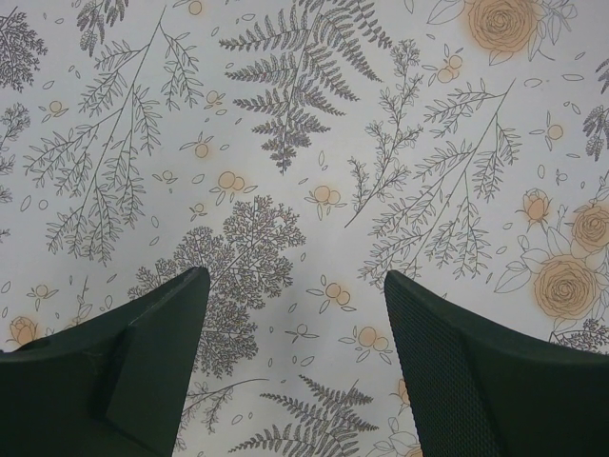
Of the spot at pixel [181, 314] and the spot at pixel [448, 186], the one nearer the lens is the spot at pixel [181, 314].
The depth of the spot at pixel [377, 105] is 23.0 cm.
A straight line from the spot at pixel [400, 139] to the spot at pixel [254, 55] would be 10.4 cm long.
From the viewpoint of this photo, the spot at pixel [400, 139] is 23.0 cm away.
